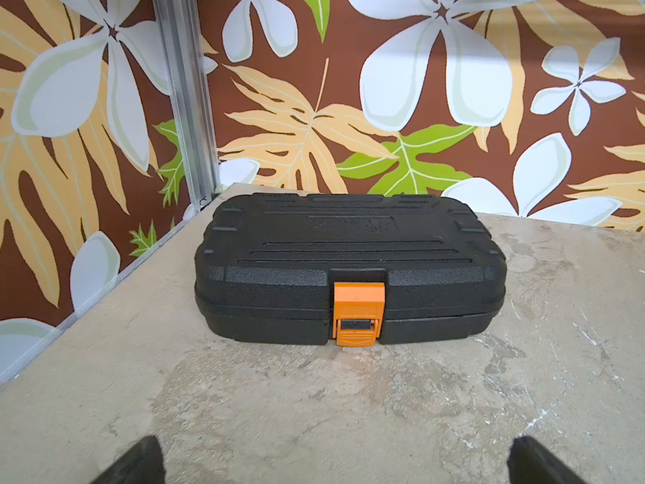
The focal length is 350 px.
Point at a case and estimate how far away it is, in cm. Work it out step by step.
Position in the image: (285, 244)
Edge pixels: (196, 268), (505, 271)
Span in pixels = sqrt((505 - 196)**2 + (271 - 268)**2) = 309 px
Real span ~ 22.6 cm
Distance = focal length * real span / span in pixels = 350 * 22.6 / 309 = 25.6 cm
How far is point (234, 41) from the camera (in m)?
0.452
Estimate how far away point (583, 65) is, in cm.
39.5
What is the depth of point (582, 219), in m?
0.477
